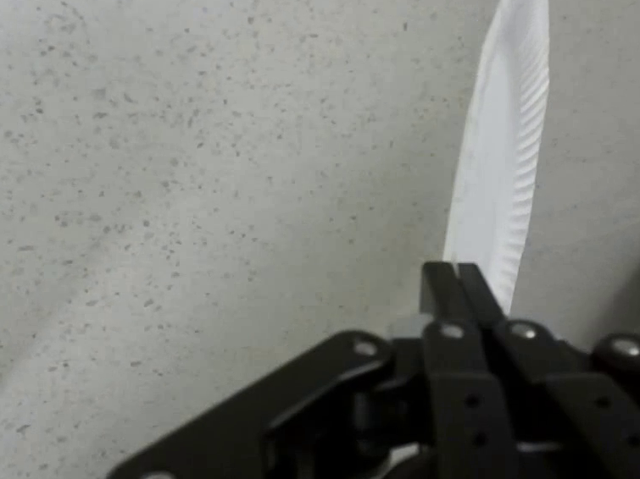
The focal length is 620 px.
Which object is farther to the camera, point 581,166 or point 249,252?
point 581,166

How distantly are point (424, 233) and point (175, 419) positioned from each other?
180 mm

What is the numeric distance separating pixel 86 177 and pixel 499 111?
0.15m

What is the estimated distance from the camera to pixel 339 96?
28.2 cm

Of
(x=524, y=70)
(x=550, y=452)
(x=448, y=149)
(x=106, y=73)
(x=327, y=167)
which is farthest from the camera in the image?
(x=448, y=149)

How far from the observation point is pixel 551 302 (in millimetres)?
549

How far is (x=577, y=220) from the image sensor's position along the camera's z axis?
1.610 ft

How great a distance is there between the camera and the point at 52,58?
208mm

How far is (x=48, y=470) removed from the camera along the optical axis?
12.37 inches

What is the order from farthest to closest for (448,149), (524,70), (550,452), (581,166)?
(581,166), (448,149), (524,70), (550,452)

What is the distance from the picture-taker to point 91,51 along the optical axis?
0.21 m

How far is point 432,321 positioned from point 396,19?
0.19 m

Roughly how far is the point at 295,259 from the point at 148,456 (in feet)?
0.78

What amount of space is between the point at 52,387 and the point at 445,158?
0.23 m

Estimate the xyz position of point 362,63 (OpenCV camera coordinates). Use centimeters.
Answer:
(1.9, -8.0, 28.0)

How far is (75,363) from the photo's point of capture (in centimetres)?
28.6

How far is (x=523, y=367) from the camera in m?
0.11

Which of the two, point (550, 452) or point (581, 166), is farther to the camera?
point (581, 166)

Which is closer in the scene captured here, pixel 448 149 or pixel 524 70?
pixel 524 70

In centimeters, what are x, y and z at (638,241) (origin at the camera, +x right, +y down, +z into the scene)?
(30.3, 0.2, 58.5)

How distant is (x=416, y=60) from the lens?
298mm

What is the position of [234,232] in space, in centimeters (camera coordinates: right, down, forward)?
(-4.0, -0.3, 29.5)

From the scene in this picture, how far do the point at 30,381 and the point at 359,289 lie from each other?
183 mm
